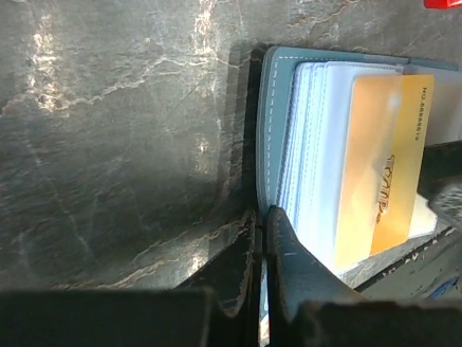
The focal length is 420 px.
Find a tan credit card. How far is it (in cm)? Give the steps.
Pixel: (399, 178)
Edges: (389, 247), (417, 75)
Size in the image = √((417 − 389)² + (247 − 75)²) = 174 px
Real size ≈ 8.4 cm
Depth = focal length × real size / size in the image = 420 × 8.4 / 174 = 20.3 cm
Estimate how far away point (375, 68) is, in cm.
16.5
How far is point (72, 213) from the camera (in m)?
0.11
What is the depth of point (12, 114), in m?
0.09
